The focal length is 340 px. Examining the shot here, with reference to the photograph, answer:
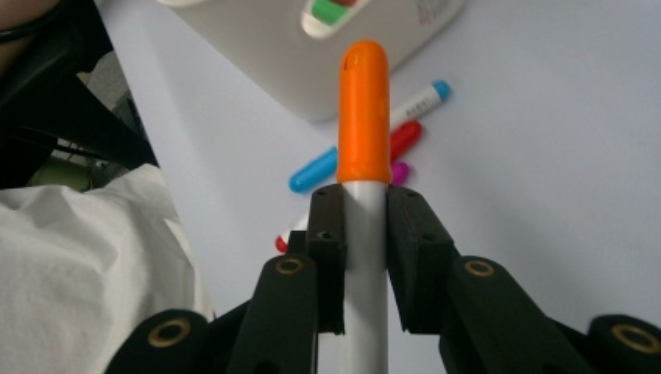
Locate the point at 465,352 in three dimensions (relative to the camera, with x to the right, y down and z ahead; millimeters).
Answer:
(25, 31, 63)

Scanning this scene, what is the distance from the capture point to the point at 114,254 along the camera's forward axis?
1.227ft

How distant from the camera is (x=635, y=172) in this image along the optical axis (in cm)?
19.4

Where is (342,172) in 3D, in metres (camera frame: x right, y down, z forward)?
(0.004, -0.004, 0.103)

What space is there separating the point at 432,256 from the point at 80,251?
41.8cm

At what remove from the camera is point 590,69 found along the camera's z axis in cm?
21.5

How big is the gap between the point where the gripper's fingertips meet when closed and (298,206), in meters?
0.161

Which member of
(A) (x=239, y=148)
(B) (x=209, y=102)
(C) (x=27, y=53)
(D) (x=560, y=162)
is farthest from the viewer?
(C) (x=27, y=53)

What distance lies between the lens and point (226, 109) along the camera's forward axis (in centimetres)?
32.3

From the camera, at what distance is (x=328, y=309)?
76 millimetres

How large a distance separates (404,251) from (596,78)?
21.7cm

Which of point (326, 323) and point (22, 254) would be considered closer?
point (326, 323)

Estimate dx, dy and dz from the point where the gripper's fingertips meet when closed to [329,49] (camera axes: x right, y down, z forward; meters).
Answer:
(-0.009, -0.088, 0.087)

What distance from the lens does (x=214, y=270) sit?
28.5cm

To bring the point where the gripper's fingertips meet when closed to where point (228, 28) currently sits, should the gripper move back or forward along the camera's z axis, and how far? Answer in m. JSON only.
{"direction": "forward", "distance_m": 0.046}

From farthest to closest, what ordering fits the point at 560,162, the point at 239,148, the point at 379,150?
the point at 239,148, the point at 560,162, the point at 379,150

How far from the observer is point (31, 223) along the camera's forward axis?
1.157ft

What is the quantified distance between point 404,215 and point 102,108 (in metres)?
0.582

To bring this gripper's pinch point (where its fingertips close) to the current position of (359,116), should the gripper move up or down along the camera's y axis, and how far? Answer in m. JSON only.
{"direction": "up", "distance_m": 0.028}

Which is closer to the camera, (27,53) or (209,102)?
(209,102)

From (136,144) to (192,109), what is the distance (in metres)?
0.316

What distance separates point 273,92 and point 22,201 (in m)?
0.342

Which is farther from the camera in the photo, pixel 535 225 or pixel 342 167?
pixel 535 225

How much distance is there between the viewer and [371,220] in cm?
9.4

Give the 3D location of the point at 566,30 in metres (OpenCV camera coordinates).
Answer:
(0.159, -0.105, 0.226)

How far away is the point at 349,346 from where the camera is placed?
3.48 inches

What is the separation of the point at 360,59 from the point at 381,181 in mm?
42
